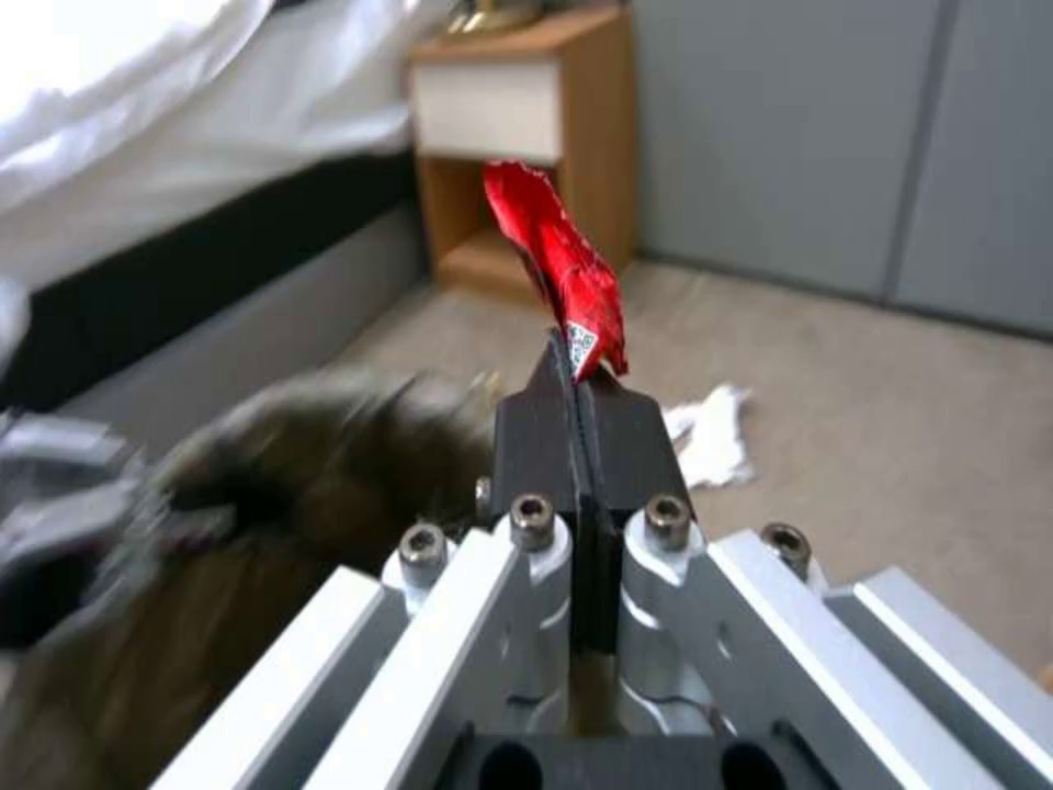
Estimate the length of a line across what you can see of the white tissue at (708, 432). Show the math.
Real size: about 14.2 cm
Endpoints: (706, 397), (712, 486)
Apparent size = sqrt((712 - 706)^2 + (486 - 397)^2) = 89 px
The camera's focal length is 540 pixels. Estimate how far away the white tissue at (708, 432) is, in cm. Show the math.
Distance = focal length * real size / apparent size = 540 * 14.2 / 89 = 86.2 cm
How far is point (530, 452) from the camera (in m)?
0.11
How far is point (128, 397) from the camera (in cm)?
84.3
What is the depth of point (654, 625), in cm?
9.4
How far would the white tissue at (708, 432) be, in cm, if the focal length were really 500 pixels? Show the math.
Distance = focal length * real size / apparent size = 500 * 14.2 / 89 = 79.8 cm
